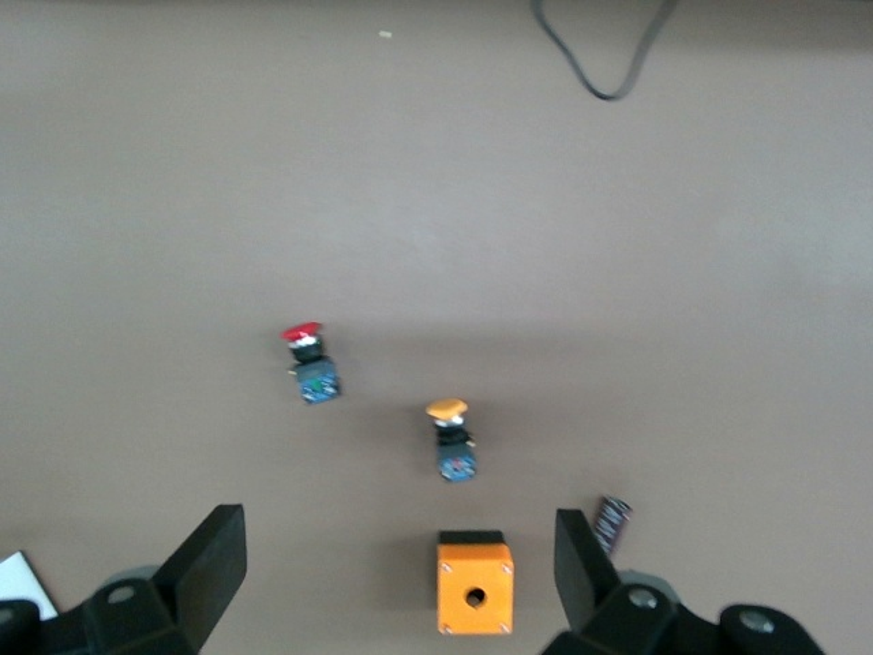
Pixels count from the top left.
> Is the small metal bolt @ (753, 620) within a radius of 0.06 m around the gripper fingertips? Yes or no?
no
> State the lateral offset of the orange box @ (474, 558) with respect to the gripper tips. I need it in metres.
The lateral shift required before the jaws line up with the orange box @ (474, 558) is 0.048 m right.
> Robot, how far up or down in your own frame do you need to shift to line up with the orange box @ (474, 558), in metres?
From the hand camera's perspective, the orange box @ (474, 558) is offset from the gripper centerline by 0.208 m down.
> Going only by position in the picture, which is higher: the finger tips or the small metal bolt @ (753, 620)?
In the picture, the finger tips appear higher than the small metal bolt @ (753, 620).
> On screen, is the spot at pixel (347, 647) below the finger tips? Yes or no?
Yes.
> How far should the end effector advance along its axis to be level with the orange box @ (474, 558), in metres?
The along-axis distance from the fingertips to the orange box @ (474, 558) works out to 0.336 m.
